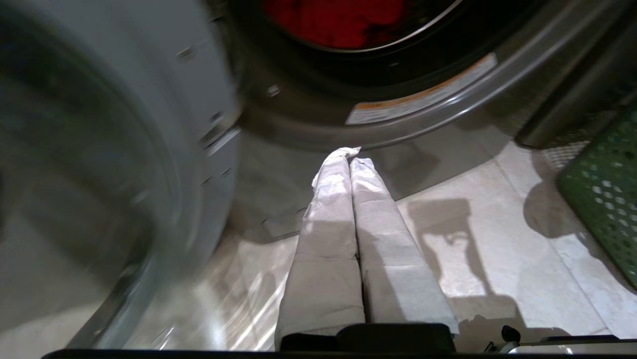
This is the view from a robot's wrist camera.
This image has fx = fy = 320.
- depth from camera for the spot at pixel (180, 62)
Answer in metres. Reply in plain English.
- I'd estimate 0.222 meters.
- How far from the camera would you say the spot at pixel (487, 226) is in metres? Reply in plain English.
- It's roughly 0.741 meters from the lens.
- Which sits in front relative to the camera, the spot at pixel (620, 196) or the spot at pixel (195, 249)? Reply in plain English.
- Closer: the spot at pixel (195, 249)
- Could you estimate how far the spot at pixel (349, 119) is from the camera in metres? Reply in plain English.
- It's 0.483 meters away.
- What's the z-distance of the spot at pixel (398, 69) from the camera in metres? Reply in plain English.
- Somewhere near 0.481 meters.
